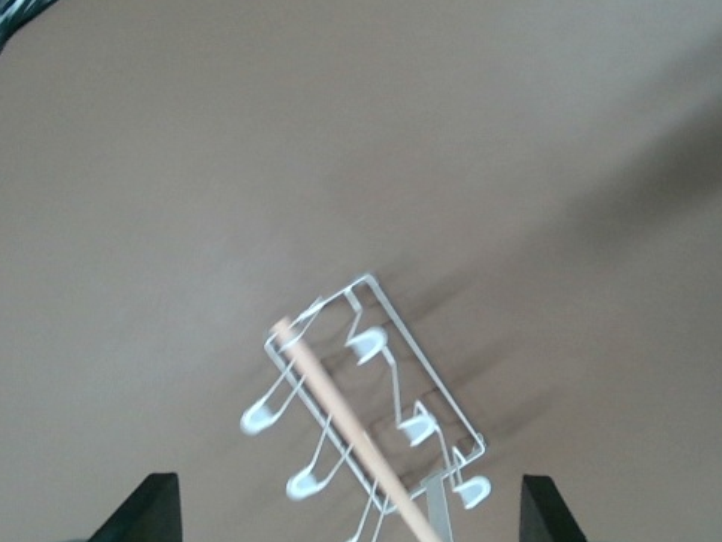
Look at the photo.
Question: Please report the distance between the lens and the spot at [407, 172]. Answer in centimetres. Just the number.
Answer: 59.7

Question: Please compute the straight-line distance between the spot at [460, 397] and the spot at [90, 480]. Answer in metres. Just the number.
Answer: 0.418

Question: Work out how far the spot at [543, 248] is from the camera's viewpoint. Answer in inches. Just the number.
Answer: 23.4

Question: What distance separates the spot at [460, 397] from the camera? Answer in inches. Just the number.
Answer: 24.1

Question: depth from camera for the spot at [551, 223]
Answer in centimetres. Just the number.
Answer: 59.3

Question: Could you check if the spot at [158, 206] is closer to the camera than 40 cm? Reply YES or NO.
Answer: NO.

